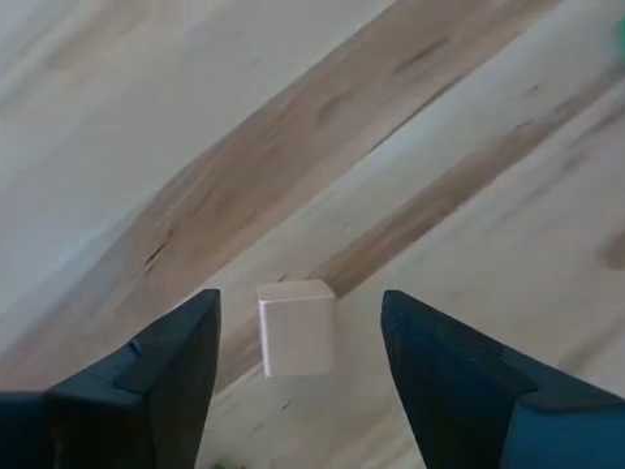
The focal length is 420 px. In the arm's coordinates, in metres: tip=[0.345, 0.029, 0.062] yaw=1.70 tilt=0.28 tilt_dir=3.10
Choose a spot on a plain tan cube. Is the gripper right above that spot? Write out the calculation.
Plain tan cube: pixel (294, 301)
Spot straight below the gripper: (284, 267)
Gap right in the picture ≈ 0.003 m
Gap up in the picture ≈ -0.011 m
Picture right, in the arm's axes = (cos(yaw), sin(yaw)) = (cos(1.70), sin(1.70)) = (-0.129, 0.992)
Picture up, in the arm's axes = (-sin(yaw), cos(yaw)) = (-0.992, -0.129)
Move = gap right × picture right + gap up × picture up = 0.003 × (-0.129, 0.992) + (-0.011) × (-0.992, -0.129) = (0.011, 0.004) m
New position = tip + move = (0.345, 0.029) + (0.011, 0.004) = (0.356, 0.033) m
Distance to move = √(0.011² + 0.004²) = 0.012 m
Lined up (within 0.02 m)? 0.012 < 0.02, so yes
